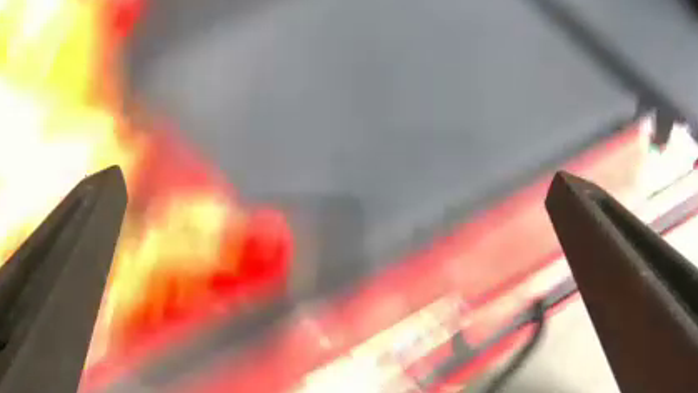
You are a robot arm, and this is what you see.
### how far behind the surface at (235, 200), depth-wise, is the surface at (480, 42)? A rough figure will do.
40 millimeters

